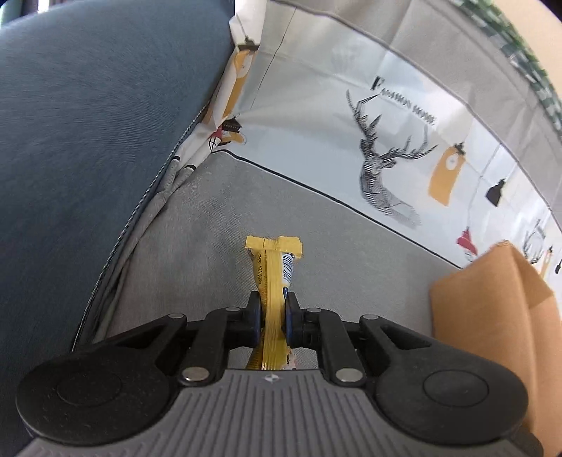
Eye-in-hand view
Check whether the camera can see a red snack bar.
nope
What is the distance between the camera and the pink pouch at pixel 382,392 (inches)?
not in frame
Is there a yellow snack bar in this image?
yep
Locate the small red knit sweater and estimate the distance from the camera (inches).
not in this picture
I want to know how far the blue armrest cushion at pixel 87,123 is from the spot at 312,26. Measure in inches.
approx. 14.0 in
Locate a grey sofa seat with one point.
210,228
